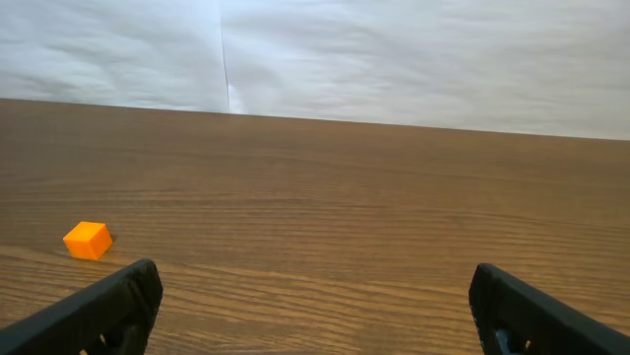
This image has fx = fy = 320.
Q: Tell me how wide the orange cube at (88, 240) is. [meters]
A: Something like 0.044 meters.
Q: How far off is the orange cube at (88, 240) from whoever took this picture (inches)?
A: Somewhere near 12.2 inches.
